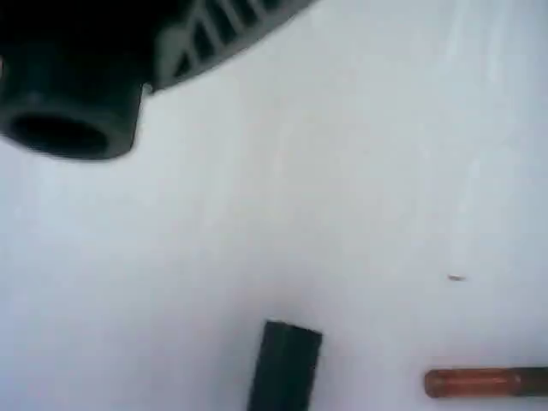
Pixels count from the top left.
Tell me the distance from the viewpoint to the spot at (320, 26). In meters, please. ~0.264m.
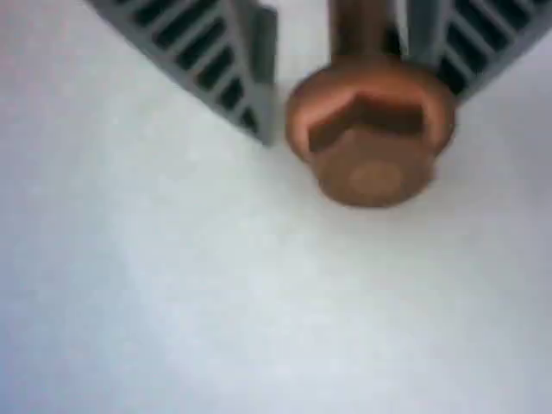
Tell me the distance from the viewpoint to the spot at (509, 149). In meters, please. ~0.115m.
